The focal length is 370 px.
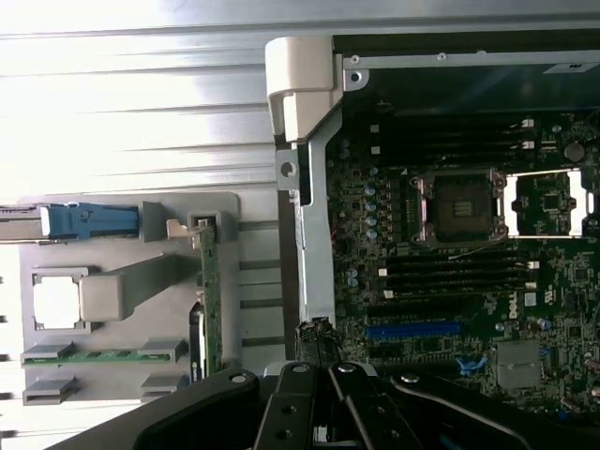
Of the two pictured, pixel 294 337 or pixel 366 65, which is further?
pixel 294 337

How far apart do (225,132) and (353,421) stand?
1.095 ft

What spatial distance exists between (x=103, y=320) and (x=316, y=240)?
14.4cm

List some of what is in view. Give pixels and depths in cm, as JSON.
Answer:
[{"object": "motherboard", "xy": [449, 281], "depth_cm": 36.1}, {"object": "gpu", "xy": [209, 292], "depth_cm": 30.6}]

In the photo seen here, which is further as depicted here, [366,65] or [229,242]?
[229,242]

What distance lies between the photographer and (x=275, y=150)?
0.375 meters

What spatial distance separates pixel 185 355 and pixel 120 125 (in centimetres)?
24.2

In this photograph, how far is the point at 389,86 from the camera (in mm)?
255

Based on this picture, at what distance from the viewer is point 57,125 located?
0.368m

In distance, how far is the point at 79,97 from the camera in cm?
36.7

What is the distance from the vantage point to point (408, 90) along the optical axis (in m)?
0.276

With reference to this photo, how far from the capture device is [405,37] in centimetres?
20.6

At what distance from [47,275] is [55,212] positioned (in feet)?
0.607

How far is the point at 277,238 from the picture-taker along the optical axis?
0.377 metres

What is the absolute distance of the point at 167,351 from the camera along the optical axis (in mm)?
349

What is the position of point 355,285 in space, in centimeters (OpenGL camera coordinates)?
(5.4, -5.4, -35.5)

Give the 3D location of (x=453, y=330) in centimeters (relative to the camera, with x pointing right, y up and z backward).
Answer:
(15.2, -10.0, -36.3)
